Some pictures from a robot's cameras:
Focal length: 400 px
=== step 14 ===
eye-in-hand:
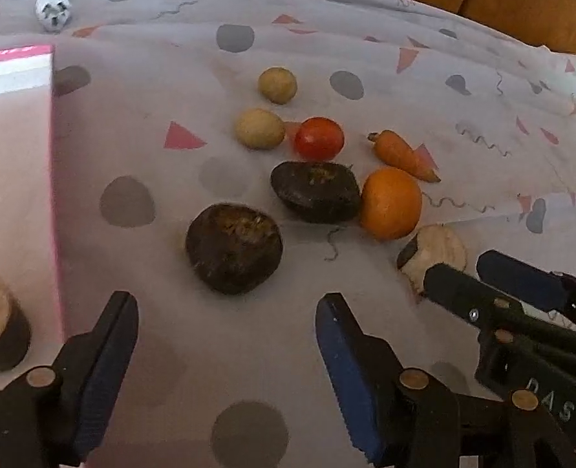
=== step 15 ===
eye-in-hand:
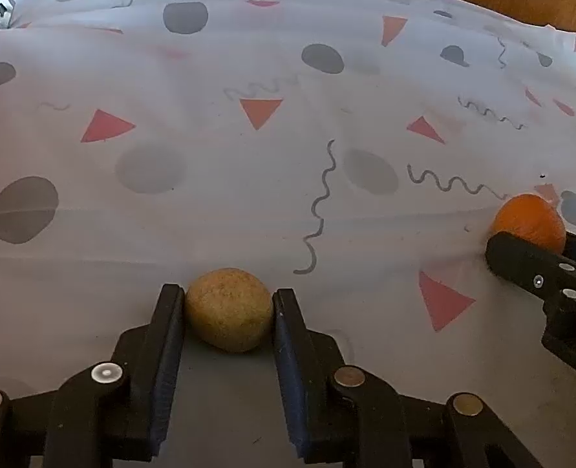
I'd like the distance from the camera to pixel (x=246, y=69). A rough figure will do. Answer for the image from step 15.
The camera is 9 inches from pixel (x=246, y=69).
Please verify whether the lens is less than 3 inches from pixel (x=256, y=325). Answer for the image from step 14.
nope
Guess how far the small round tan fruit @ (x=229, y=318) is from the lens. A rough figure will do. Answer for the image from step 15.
Depth: 4 inches.
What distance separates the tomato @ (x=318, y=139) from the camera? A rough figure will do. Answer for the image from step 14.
9 inches or so.
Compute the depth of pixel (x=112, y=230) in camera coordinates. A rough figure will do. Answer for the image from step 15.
I'd estimate 5 inches.
